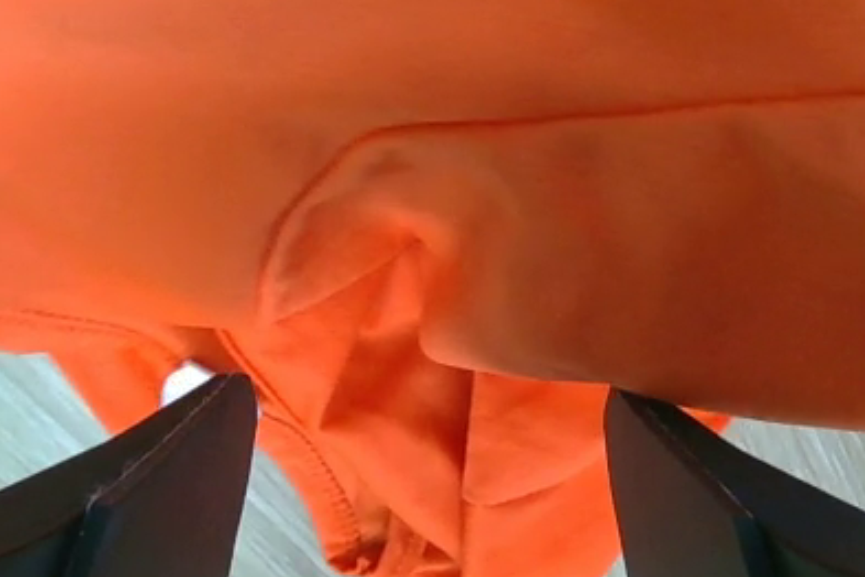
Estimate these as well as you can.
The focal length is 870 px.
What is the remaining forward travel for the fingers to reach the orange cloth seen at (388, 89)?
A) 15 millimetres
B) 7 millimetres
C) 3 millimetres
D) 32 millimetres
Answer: D)
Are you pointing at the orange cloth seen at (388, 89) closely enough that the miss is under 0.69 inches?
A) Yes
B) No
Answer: B)
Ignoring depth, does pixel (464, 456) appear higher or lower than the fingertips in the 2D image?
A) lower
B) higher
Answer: A)
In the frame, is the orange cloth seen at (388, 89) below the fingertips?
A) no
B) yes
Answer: A)
